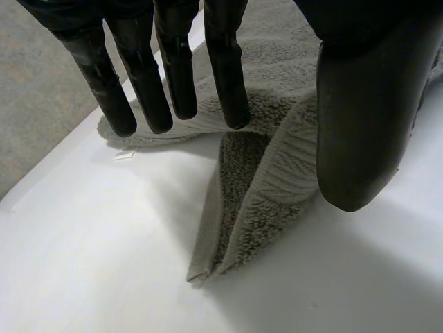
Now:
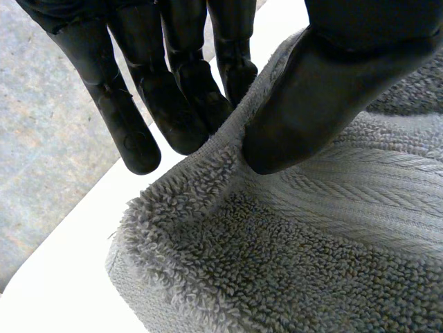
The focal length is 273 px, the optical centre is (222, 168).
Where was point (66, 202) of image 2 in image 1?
[53, 136]
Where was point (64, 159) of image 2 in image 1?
[52, 97]
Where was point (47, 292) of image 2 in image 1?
[30, 200]
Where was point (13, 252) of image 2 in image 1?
[5, 174]
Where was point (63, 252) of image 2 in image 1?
[46, 173]
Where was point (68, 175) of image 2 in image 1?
[55, 112]
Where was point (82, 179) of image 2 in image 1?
[67, 116]
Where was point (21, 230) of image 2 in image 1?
[12, 156]
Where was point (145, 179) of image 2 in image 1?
hidden
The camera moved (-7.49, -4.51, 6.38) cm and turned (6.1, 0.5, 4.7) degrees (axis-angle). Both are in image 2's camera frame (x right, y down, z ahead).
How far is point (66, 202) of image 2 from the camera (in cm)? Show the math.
Match in image 1: (53, 136)
Lens distortion: small
With the camera's turn undone = (53, 136) rotated by (-6.1, -0.5, -4.7) degrees = (50, 179)
Disparity in y = 179 - 202 = -23 px
Pixels from centre = 179 - 168 = 11 px
Depth = (focal length · move down - pixels from centre · move ahead) / disparity = (273 · (-4.51) - 11 · 6.38) / (-23) = (-1231.23 - 70.18) / (-23) = -1301.41 / (-23) = 56.6 cm
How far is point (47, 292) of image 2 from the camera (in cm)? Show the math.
Match in image 1: (30, 200)
Lens distortion: small
With the camera's turn undone = (30, 200) rotated by (-6.1, -0.5, -4.7) degrees = (27, 247)
Disparity in y = 247 - 292 = -45 px
Pixels from centre = 247 - 168 = 79 px
Depth = (focal length · move down - pixels from centre · move ahead) / disparity = (273 · (-4.51) - 79 · 6.38) / (-45) = (-1231.23 - 504.02) / (-45) = -1735.25 / (-45) = 38.6 cm
